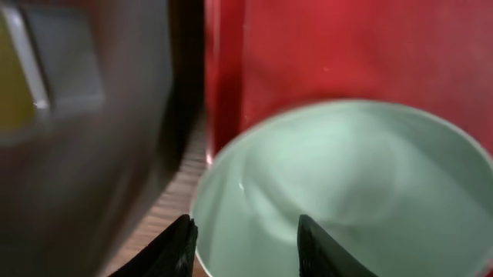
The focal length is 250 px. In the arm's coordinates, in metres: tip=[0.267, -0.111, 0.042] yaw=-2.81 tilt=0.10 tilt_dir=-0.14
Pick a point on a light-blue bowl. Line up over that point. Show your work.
Light-blue bowl: at (347, 185)
Where the gripper would land: (252, 169)
Gap right in the picture ≈ 0.053 m
Gap up in the picture ≈ -0.011 m
Picture right, in the arm's axes = (cos(yaw), sin(yaw)) = (cos(-2.81), sin(-2.81)) = (-0.946, -0.326)
Picture up, in the arm's axes = (-sin(yaw), cos(yaw)) = (0.326, -0.946)
Move = gap right · picture right + gap up · picture up = 0.053 · (-0.946, -0.326) + (-0.011) · (0.326, -0.946) = (-0.054, -0.007) m
New position = tip + move = (0.267, -0.111) + (-0.054, -0.007) = (0.213, -0.118) m
Length of the move = √((-0.054)² + (-0.007)²) = 0.054 m
Lined up already (within 0.02 m)? 0.054 ≥ 0.02, so no
